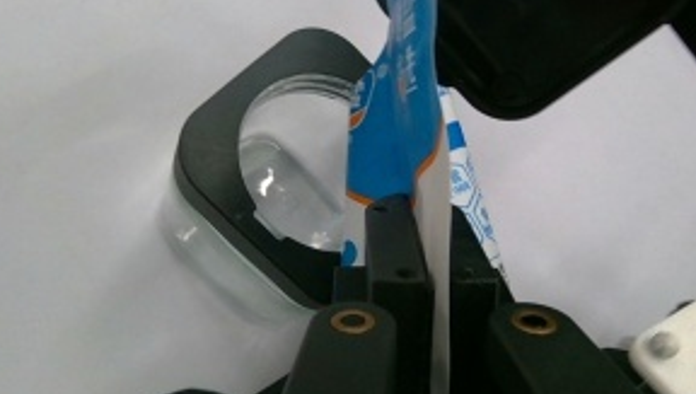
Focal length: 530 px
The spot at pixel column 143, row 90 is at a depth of 9.0 in.
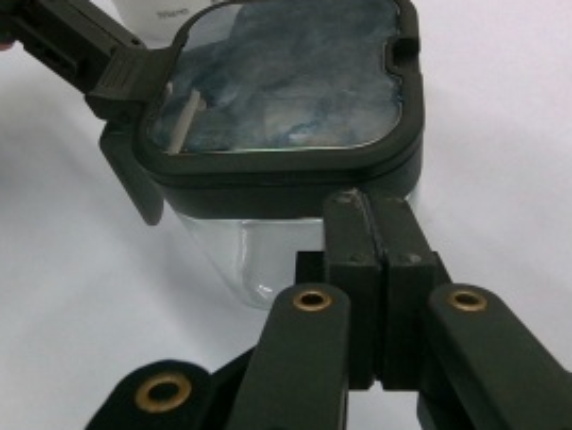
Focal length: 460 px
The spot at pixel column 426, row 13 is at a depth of 10.5 in.
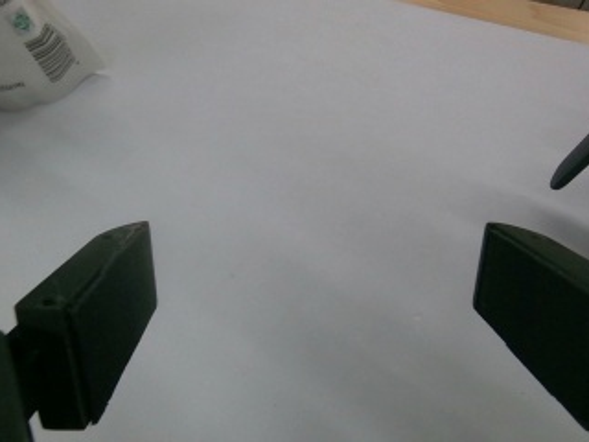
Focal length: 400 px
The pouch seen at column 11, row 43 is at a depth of 9.2 in.
